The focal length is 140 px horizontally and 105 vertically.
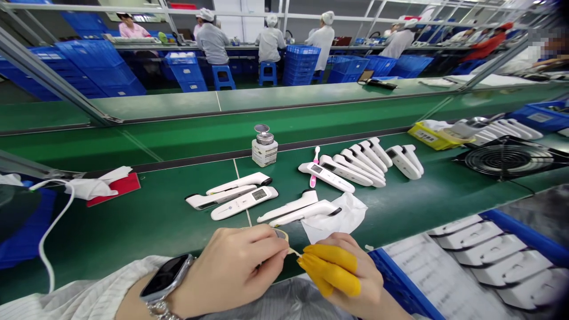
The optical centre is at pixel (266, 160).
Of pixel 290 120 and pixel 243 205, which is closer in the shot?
pixel 243 205

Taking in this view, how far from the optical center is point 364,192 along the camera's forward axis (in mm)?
355

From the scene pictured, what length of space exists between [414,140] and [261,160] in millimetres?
594

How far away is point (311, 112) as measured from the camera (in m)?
0.607

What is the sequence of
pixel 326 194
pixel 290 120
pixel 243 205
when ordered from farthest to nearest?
pixel 290 120 > pixel 326 194 > pixel 243 205

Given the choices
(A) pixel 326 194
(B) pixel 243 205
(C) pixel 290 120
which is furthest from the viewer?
(C) pixel 290 120

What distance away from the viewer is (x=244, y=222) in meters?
0.291

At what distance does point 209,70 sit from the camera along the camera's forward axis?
8.746 feet

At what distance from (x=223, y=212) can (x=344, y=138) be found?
0.476m

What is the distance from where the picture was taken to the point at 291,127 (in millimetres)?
559

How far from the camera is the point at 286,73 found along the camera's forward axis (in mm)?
2515

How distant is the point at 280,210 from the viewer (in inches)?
11.01

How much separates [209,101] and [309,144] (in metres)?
0.626

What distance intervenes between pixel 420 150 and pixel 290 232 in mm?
580

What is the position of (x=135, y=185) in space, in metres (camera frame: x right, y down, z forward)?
(-0.326, 0.081, 0.345)

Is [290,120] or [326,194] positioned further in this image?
[290,120]

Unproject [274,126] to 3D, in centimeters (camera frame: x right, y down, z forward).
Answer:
(3.0, -18.5, 56.0)

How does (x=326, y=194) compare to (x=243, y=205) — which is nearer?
(x=243, y=205)

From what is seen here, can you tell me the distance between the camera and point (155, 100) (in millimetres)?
724

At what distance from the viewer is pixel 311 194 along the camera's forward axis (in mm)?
312

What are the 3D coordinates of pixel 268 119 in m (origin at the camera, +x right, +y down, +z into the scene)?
(0.005, -0.228, 0.573)

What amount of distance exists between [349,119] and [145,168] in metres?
0.789

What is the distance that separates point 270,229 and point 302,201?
0.147 meters
